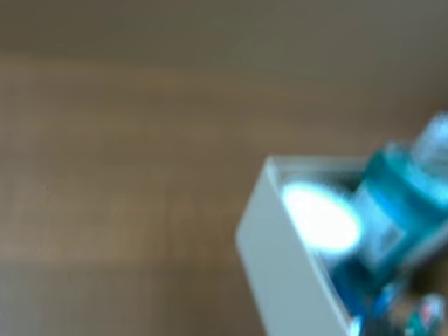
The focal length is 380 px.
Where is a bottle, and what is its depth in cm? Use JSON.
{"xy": [409, 193], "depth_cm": 29.8}
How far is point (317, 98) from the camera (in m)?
0.645
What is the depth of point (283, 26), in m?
0.598
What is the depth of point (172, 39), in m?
0.593
